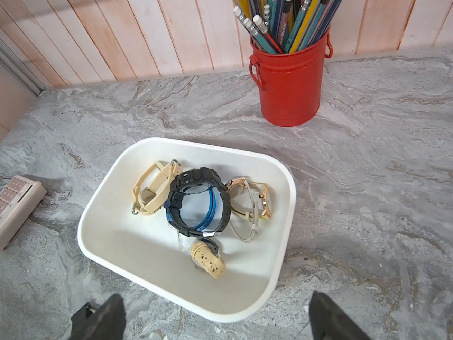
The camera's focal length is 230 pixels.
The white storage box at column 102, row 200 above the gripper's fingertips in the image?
Yes.

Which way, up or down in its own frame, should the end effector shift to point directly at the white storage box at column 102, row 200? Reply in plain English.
To aim directly at the white storage box at column 102, row 200, the end effector must shift, in its own frame, down.

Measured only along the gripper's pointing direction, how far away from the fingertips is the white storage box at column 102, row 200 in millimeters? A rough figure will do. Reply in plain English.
The along-axis distance from the fingertips to the white storage box at column 102, row 200 works out to 203 mm.

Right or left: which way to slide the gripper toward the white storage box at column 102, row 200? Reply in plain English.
To bring the tool in line with the white storage box at column 102, row 200, nudge it left.

